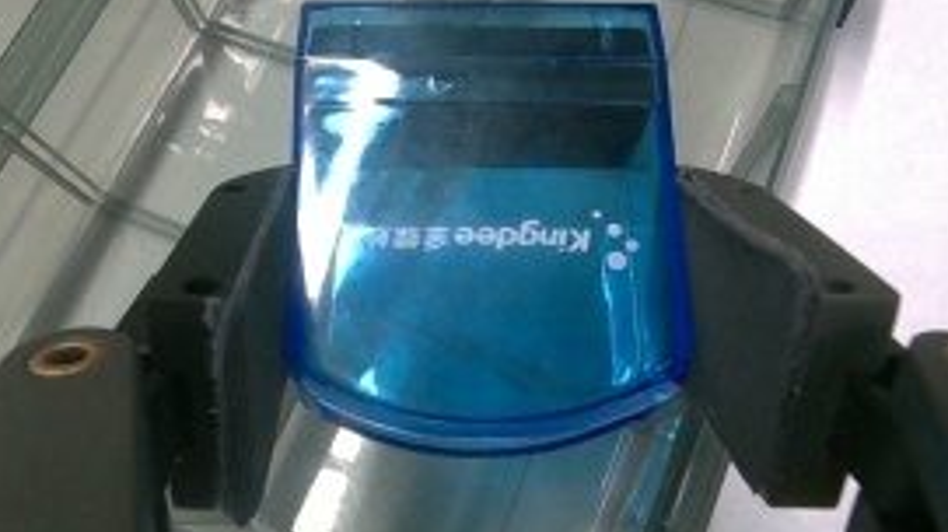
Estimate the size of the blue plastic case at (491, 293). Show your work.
Real span: about 6.1 cm
Edges: (491, 5), (491, 449)
Span in pixels = 449 - 5 = 444 px
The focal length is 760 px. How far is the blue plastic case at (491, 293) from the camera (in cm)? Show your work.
Depth = focal length * real span / span in pixels = 760 * 6.1 / 444 = 10.4 cm
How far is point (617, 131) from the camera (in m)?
0.102
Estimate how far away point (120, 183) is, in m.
0.169
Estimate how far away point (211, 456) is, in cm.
8.2
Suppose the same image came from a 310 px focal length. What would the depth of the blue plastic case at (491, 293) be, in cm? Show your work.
Depth = focal length * real span / span in pixels = 310 * 6.1 / 444 = 4.3 cm
